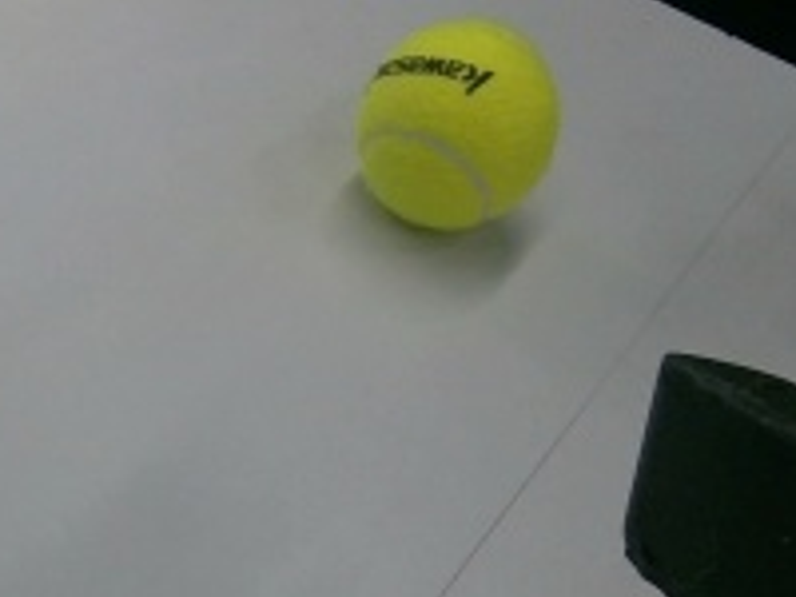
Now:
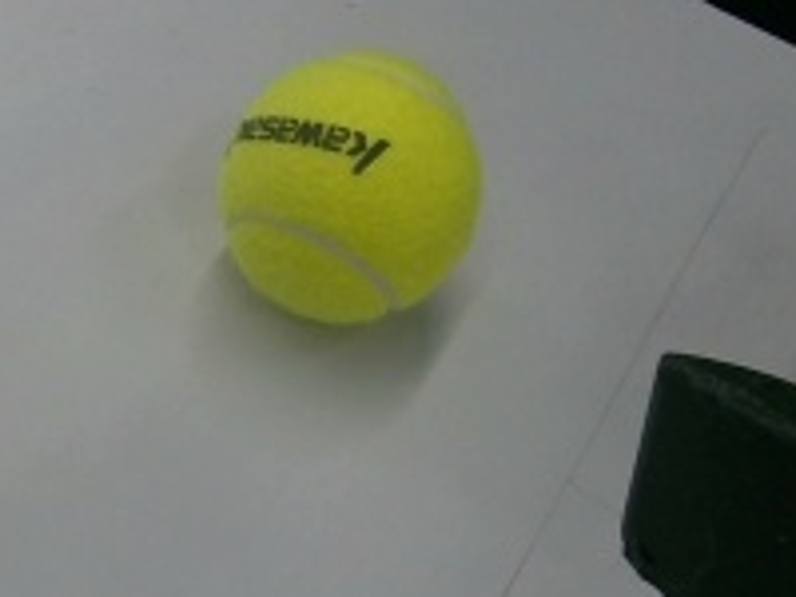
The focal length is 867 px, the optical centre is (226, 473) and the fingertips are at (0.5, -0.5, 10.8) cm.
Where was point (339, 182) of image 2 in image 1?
[454, 100]
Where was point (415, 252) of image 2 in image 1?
[508, 158]
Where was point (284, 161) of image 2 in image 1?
[414, 86]
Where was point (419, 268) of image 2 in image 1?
[510, 174]
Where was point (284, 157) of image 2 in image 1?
[414, 83]
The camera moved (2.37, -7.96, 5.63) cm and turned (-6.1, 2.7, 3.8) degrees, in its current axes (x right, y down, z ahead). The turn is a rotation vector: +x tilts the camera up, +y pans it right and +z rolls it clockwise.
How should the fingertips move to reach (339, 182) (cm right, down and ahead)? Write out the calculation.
Match in image 1: (454, 100)
Lens distortion: small
With the camera's turn undone = (454, 100) rotated by (6.1, -2.7, -3.8) degrees = (393, -24)
Disparity in y = -24 - 182 = -206 px
Pixels from centre = -24 - 473 = -497 px
Depth = (focal length * move down - pixels from centre * move ahead) / disparity = (867 * (-7.96) - (-497) * 5.63) / (-206) = (-6901.32 - (-2798.11)) / (-206) = -4103.21 / (-206) = 19.9 cm
Right of the camera = (x - centre x) * depth / focal length = (339 - 226) * 19.9 / 867 = 2.6 cm
Down from the camera = (y - centre y) * depth / focal length = (182 - 473) * 19.9 / 867 = -6.7 cm
Offset = (right, down, depth) - fingertips = (2.6, -6.7, 19.9) - (0.5, -0.5, 10.8) = (2.1, -6.2, 9.1) cm
Between the fingers? no
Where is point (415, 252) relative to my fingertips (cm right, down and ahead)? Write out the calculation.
Match in image 1: (508, 158)
Lens distortion: small
With the camera's turn undone = (508, 158) rotated by (6.1, -2.7, -3.8) degrees = (450, 37)
Disparity in y = 37 - 252 = -215 px
Pixels from centre = 37 - 473 = -436 px
Depth = (focal length * move down - pixels from centre * move ahead) / disparity = (867 * (-7.96) - (-436) * 5.63) / (-215) = (-6901.32 - (-2454.68)) / (-215) = -4446.64 / (-215) = 20.7 cm
Right of the camera = (x - centre x) * depth / focal length = (415 - 226) * 20.7 / 867 = 4.5 cm
Down from the camera = (y - centre y) * depth / focal length = (252 - 473) * 20.7 / 867 = -5.3 cm
Offset = (right, down, depth) - fingertips = (4.5, -5.3, 20.7) - (0.5, -0.5, 10.8) = (4.0, -4.8, 9.9) cm
Between the fingers? no
